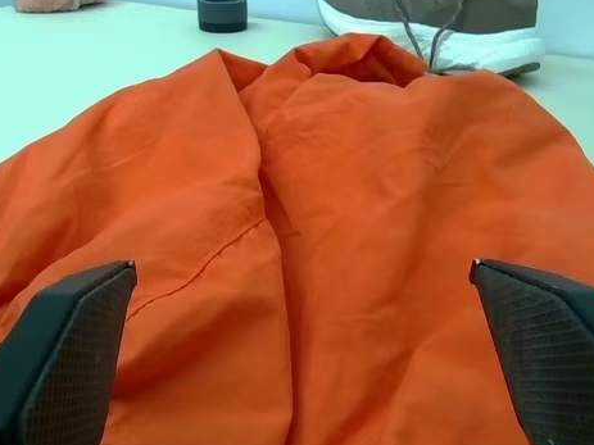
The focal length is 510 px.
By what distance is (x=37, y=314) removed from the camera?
0.069m

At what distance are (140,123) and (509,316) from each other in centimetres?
20.1

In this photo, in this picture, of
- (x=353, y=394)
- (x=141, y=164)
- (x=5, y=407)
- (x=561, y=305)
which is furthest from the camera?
(x=141, y=164)

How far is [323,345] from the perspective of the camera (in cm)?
16.7

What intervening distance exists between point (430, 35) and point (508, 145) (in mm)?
301

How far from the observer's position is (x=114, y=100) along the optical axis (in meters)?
0.260

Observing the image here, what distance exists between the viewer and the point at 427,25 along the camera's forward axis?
510 millimetres

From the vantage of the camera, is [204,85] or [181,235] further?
[204,85]

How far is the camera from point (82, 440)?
0.070m

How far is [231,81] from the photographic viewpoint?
26.7cm

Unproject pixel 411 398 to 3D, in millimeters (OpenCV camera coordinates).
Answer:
(33, 51, 149)

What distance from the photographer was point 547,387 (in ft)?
0.269

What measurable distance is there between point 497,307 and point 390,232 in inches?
4.00

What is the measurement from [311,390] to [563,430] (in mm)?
92

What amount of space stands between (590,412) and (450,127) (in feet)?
0.615

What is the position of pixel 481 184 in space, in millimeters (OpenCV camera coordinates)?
(81, -17, 231)

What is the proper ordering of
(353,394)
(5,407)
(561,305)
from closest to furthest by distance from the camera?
(5,407) < (561,305) < (353,394)

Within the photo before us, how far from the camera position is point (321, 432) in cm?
15.2

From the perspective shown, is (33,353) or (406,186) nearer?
(33,353)

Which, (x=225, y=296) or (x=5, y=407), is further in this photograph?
(x=225, y=296)

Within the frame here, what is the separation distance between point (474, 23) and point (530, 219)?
1.087ft

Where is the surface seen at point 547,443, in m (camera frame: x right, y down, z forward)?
(0.039, 0.034, 0.082)

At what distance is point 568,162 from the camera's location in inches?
9.69
